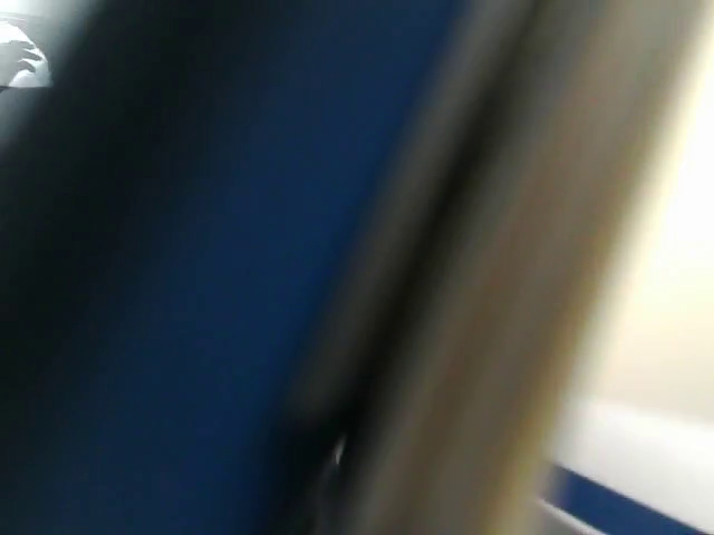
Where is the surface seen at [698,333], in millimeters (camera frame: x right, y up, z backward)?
(106, -28, -172)

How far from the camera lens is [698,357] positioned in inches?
6.75

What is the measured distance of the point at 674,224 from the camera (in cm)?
18.0

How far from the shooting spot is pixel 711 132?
173 mm

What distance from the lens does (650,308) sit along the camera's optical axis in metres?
0.187

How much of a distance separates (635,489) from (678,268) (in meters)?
0.078

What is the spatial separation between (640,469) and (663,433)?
0.017 metres

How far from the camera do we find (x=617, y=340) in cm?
20.0

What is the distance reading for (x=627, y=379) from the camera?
0.195 meters

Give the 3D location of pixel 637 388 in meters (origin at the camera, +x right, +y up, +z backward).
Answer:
(0.097, -0.050, -0.192)

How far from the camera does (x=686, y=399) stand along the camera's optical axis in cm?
17.4

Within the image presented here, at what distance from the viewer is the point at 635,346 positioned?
0.632 feet

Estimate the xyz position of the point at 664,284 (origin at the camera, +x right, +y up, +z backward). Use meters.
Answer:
(0.102, -0.014, -0.183)

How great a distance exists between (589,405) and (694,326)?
5.6 cm

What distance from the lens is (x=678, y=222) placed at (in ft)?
0.587
